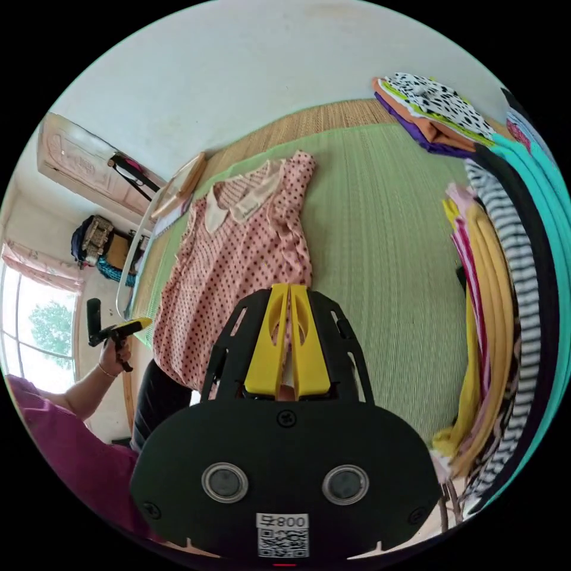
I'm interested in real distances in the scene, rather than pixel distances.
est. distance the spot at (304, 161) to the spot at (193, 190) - 62.1 centimetres.
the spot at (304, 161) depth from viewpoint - 32.9 centimetres.
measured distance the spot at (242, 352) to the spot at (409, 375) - 22.3 centimetres.
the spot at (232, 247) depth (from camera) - 39.0 centimetres.
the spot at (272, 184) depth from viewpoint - 38.5 centimetres.
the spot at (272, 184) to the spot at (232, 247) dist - 19.6 centimetres.
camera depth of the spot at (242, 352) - 7.1 centimetres.
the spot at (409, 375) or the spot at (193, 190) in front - The spot at (409, 375).
